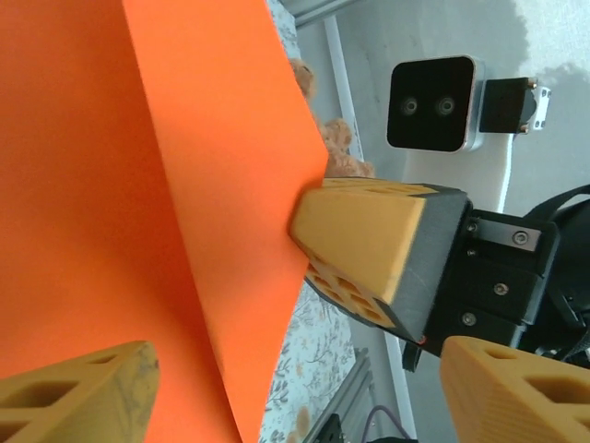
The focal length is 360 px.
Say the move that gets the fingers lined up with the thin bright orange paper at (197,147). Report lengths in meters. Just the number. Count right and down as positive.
-0.023, -0.051

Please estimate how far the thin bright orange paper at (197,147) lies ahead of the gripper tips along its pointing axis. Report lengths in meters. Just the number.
0.012

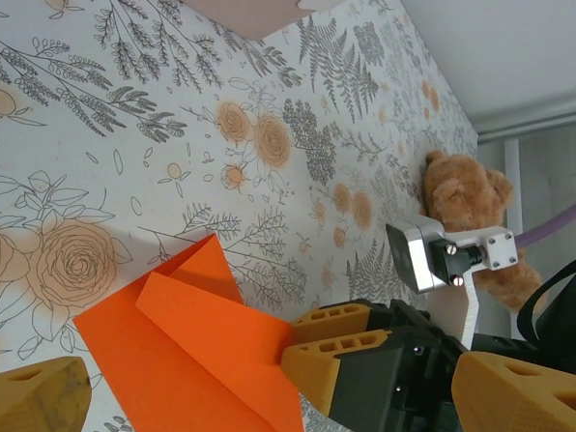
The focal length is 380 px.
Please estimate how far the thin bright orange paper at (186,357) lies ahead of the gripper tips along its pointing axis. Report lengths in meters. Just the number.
0.092

